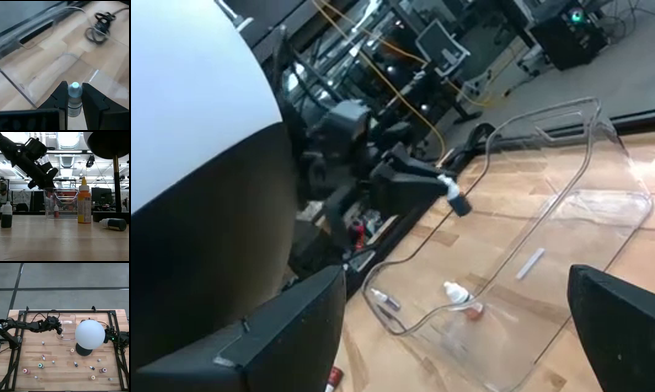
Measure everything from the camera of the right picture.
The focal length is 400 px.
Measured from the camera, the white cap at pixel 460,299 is 46.7 cm away.
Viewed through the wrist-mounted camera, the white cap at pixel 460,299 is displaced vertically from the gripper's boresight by 19.5 cm down.
